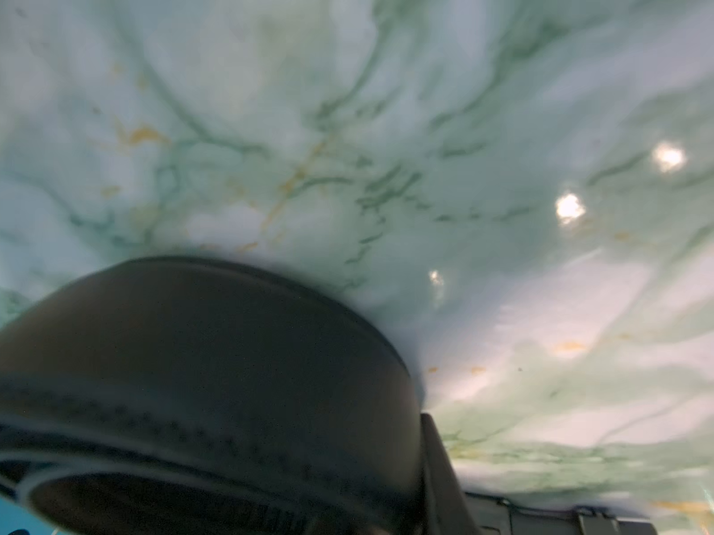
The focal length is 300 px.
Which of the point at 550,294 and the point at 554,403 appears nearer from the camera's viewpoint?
the point at 550,294

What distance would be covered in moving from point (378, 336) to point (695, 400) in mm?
84

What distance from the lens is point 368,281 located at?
72 millimetres

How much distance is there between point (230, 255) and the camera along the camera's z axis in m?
0.08

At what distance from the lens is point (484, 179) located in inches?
2.02

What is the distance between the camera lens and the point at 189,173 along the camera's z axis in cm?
6.6

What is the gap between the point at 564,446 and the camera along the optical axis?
0.09 meters

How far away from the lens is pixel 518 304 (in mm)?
65

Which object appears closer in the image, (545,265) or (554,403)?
(545,265)

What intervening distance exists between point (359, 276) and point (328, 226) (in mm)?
14

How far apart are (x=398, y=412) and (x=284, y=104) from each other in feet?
0.21

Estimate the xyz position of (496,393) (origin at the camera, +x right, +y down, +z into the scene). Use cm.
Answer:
(4.2, 3.5, 8.6)

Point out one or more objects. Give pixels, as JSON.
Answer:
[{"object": "strap", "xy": [202, 371]}]

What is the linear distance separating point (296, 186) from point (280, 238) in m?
0.01

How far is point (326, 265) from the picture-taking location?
0.07 metres

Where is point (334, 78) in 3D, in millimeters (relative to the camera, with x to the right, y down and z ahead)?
(-3, -28, 48)

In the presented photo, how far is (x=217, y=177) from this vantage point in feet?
0.21
